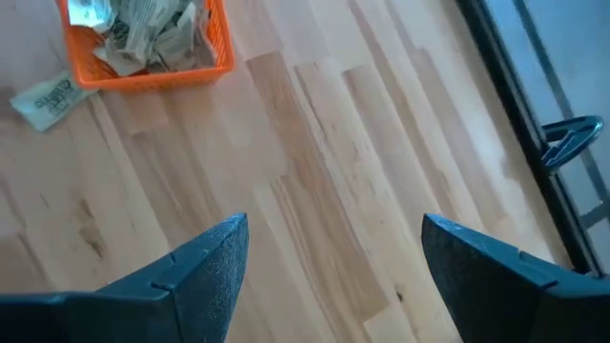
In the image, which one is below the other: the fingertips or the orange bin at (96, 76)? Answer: In the image, the fingertips are below the orange bin at (96, 76).
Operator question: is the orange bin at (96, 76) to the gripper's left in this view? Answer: Yes
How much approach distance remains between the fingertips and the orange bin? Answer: Close to 15.5 centimetres.
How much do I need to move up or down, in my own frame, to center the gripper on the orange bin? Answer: Move 4.2 centimetres up.
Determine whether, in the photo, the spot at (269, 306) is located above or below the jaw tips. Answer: The spot at (269, 306) appears below the jaw tips in the photo.
